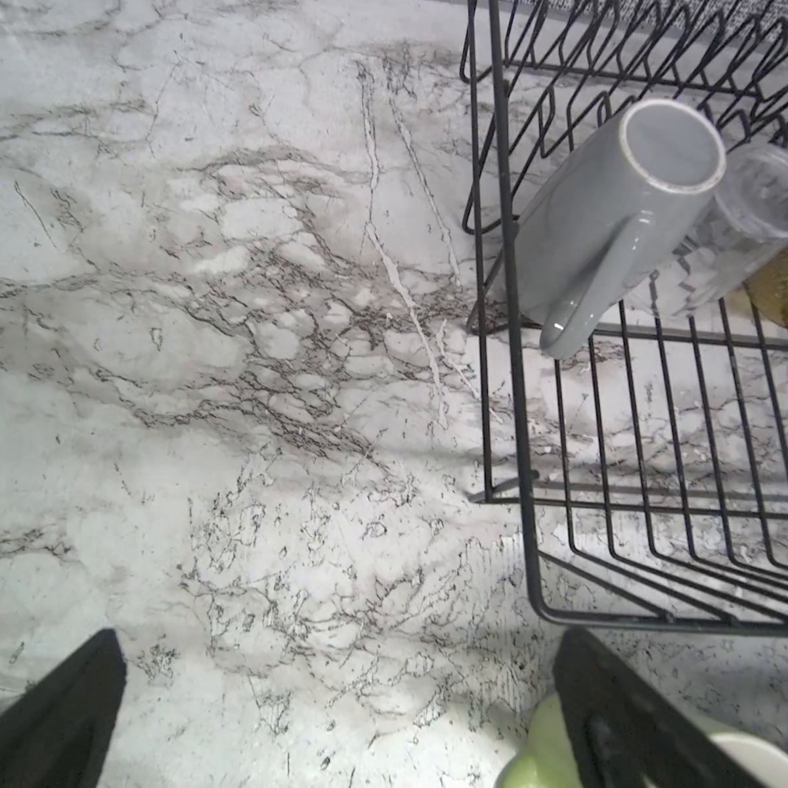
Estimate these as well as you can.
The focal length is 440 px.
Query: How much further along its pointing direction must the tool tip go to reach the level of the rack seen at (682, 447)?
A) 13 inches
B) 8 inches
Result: B
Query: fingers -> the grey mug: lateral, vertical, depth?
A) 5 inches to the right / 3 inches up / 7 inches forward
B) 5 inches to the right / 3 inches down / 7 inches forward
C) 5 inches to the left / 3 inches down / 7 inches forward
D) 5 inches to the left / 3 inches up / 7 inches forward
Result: A
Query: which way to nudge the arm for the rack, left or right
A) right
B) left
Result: A
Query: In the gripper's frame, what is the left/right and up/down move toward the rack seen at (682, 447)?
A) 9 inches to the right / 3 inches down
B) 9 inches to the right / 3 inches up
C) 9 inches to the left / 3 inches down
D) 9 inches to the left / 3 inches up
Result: A
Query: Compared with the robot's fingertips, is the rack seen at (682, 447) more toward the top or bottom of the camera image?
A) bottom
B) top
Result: B
